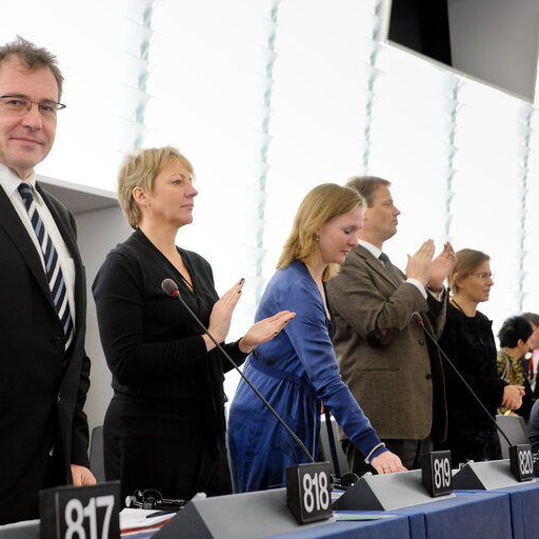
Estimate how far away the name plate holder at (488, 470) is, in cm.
206.1
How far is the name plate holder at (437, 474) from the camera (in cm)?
175.4
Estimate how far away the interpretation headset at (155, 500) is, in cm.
147.0
